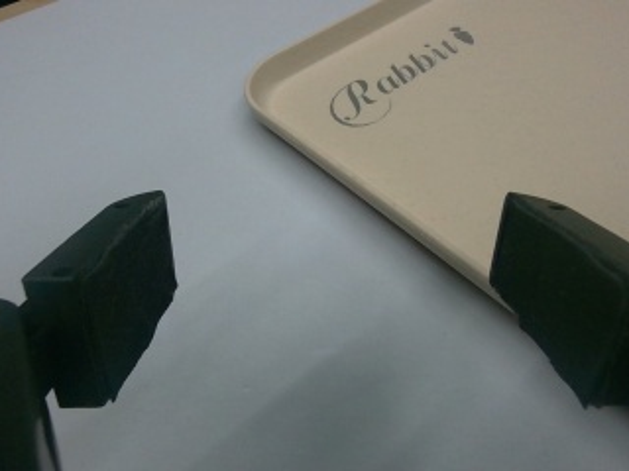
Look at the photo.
The camera is separated from the point at (352, 452) by 11.7 centimeters.
distance from the point at (260, 128) to the point at (238, 279) is roughly 8.6 centimeters
The straight-line distance between the point at (594, 336) and the point at (40, 216) is 20.5 centimeters.
The point at (352, 452) and the point at (466, 187) are 10.5 centimeters apart.
Relative to the camera, the point at (40, 216) sits at a depth of 18.5 centimeters.
The distance from the camera to the point at (260, 128) is 20.7 centimeters.
